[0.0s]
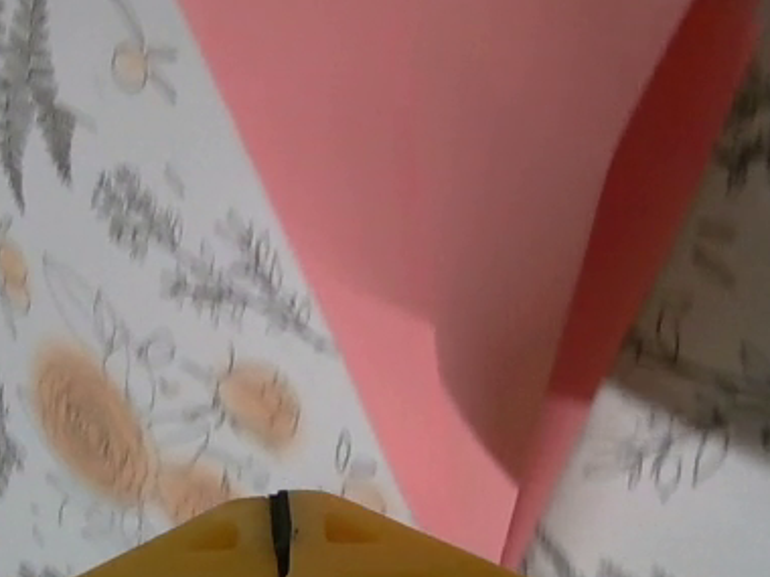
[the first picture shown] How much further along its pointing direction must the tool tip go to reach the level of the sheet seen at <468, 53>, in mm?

Approx. 32 mm

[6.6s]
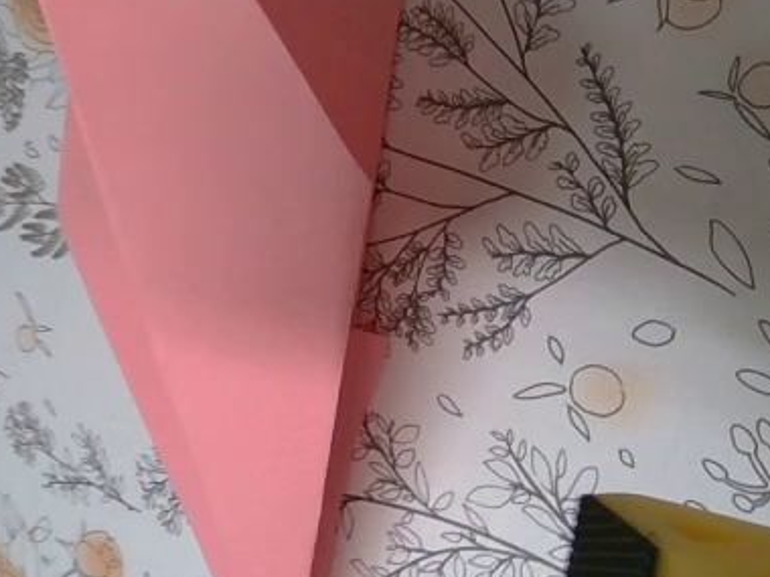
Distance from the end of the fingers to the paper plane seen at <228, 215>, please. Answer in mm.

Approx. 56 mm

